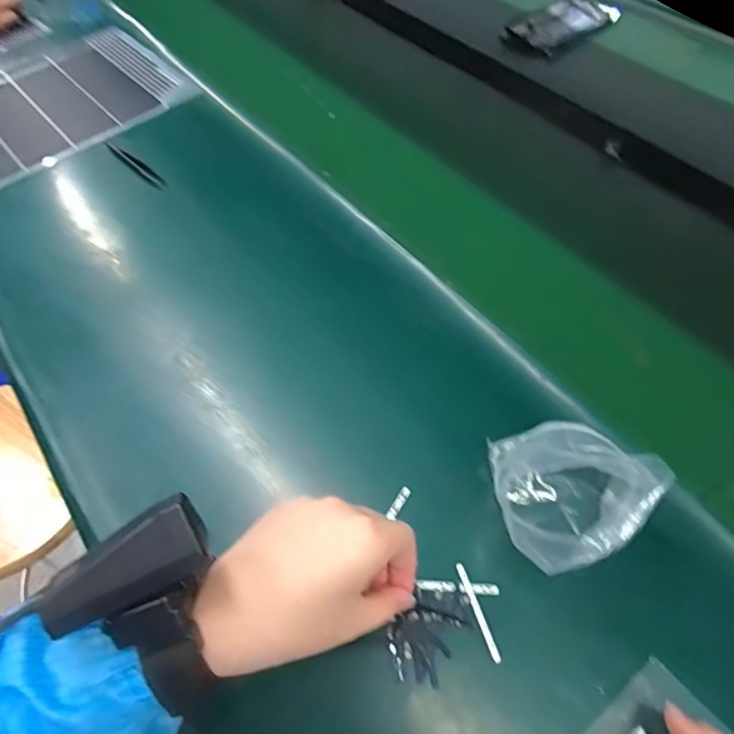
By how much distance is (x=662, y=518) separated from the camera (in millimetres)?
378

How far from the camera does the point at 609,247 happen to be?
69.1cm

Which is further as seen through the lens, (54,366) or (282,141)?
(282,141)

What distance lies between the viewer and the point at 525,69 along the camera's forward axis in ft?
2.611

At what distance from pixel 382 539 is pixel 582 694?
16.1cm

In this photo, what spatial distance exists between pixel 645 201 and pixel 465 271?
251mm

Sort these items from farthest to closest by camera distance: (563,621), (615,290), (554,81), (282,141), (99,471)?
(282,141), (554,81), (615,290), (99,471), (563,621)

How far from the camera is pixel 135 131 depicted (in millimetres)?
655

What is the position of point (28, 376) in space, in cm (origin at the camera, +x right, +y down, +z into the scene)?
(-29.0, 0.9, 45.6)

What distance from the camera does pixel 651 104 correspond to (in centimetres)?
74.3

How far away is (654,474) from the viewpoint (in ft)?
1.034

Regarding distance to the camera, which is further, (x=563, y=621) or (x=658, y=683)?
(x=563, y=621)

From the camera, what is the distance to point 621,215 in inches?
26.29

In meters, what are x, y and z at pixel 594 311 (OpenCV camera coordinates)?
(0.302, -0.072, 0.724)

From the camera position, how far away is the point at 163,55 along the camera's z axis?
0.766 metres

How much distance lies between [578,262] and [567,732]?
22.29 inches

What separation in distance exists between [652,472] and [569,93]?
0.655 metres

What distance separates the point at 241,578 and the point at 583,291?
2.038 ft

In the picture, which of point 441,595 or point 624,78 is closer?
point 441,595

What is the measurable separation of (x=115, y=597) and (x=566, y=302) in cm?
66.9

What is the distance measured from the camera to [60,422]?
0.439m

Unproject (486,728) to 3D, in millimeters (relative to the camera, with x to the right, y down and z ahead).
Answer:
(70, 211, 306)

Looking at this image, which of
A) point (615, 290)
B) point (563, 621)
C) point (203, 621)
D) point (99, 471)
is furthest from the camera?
point (615, 290)
